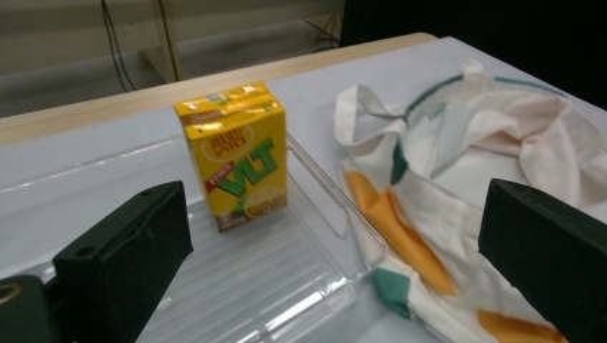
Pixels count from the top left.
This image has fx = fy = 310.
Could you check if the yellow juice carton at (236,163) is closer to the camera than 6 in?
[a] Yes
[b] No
[b]
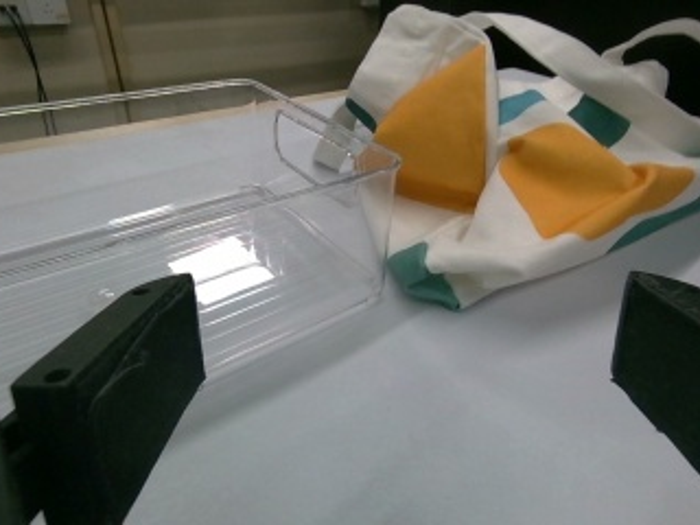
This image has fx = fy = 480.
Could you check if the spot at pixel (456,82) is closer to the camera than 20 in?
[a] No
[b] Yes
[b]
